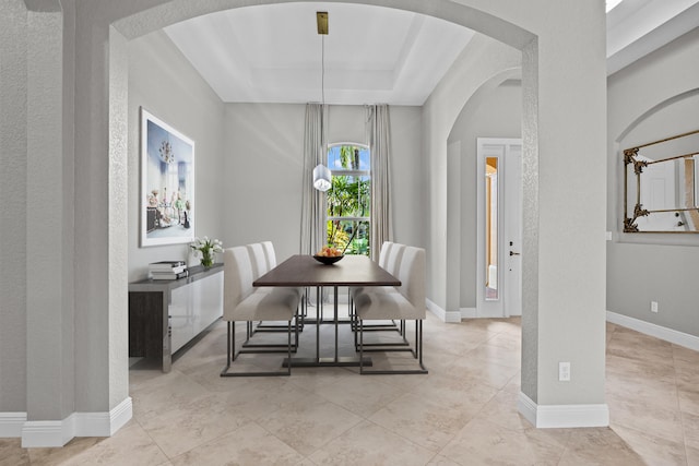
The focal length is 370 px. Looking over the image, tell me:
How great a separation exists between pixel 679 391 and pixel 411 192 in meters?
3.65

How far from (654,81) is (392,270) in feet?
10.7

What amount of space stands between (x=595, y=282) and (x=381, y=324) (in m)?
2.50

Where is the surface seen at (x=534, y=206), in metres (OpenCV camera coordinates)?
(1.07, -0.15, 2.12)

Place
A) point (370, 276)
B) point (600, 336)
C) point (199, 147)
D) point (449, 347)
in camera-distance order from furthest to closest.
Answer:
point (199, 147), point (449, 347), point (370, 276), point (600, 336)

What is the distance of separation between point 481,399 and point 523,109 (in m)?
1.86

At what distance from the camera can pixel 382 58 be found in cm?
451

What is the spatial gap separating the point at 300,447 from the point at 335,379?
89 cm

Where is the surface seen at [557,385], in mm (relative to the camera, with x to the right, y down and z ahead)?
(1177, 865, 2084)

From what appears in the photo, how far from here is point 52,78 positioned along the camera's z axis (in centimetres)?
187

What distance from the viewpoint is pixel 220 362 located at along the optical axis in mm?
3049

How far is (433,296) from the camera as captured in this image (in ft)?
16.0

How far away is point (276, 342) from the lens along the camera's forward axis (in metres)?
3.57

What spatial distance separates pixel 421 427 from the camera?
6.73ft

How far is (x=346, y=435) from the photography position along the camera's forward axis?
1958 mm

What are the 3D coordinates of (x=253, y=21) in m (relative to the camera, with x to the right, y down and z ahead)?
(-0.94, -2.09, 3.62)

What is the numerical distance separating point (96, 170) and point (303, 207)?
347 cm

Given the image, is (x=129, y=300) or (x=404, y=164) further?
(x=404, y=164)

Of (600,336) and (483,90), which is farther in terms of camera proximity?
(483,90)

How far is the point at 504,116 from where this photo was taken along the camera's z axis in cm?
464

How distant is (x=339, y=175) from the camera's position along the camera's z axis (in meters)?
5.59

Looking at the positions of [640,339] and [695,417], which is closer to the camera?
[695,417]

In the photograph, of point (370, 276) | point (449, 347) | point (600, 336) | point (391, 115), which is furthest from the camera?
point (391, 115)
